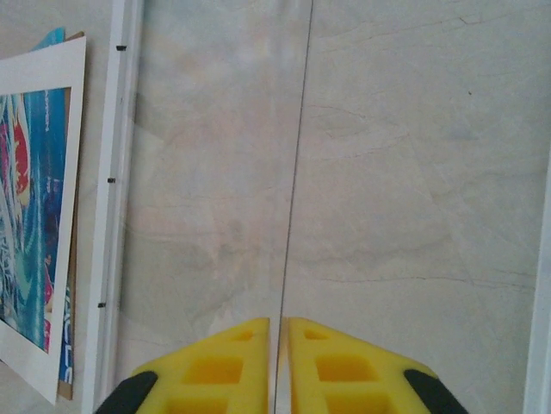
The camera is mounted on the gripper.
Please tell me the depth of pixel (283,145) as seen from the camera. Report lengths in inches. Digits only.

9.1

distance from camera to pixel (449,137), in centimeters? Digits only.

17.8

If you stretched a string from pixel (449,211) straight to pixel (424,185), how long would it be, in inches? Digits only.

0.7

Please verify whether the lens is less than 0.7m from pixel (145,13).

yes

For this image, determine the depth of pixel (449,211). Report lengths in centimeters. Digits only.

17.7

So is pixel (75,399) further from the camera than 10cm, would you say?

yes

